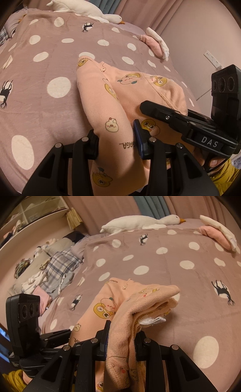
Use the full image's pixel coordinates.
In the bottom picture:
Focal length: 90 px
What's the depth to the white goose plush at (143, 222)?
~55.6 centimeters

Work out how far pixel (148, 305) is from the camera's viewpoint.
~10.0 centimeters

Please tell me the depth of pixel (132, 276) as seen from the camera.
~36.7 centimeters

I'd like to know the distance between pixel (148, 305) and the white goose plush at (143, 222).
~80.7 centimeters

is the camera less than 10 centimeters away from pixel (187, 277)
no

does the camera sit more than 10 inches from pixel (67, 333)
no

